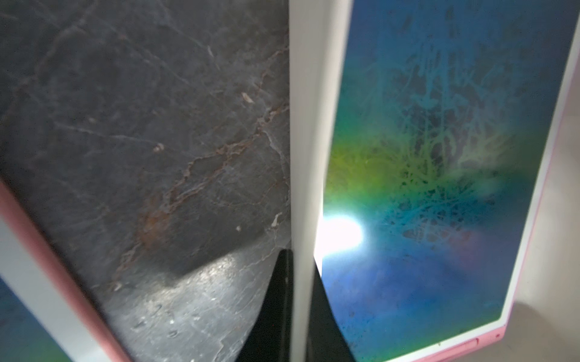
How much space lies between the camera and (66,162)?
70 millimetres

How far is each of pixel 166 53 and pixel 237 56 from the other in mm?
27

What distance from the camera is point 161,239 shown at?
0.085m

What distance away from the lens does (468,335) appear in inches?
6.13

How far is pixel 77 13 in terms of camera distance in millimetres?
66

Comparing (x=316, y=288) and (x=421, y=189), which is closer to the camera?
(x=316, y=288)

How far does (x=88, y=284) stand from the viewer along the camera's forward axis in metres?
0.076

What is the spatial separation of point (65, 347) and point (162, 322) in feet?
0.102

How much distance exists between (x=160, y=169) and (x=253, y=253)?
0.185 ft

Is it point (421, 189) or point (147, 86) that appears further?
point (421, 189)

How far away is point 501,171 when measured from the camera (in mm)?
121

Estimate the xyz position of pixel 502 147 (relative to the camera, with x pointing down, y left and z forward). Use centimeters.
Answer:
(-1.6, -12.1, 11.5)

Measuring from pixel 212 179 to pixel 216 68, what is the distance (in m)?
0.044

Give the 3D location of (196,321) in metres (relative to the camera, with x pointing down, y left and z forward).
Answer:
(0.064, 0.044, 0.095)

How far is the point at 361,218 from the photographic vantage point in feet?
0.364

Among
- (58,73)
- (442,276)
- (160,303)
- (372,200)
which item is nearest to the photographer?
(58,73)

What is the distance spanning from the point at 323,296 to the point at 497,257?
158 millimetres

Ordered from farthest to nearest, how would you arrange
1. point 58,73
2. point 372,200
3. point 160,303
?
1. point 372,200
2. point 160,303
3. point 58,73

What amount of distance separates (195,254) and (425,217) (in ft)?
0.409

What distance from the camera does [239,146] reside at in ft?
0.307

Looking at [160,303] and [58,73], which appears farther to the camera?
[160,303]

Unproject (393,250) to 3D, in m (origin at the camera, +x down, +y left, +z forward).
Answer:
(0.040, -0.060, 0.119)

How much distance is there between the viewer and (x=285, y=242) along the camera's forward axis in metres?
0.110
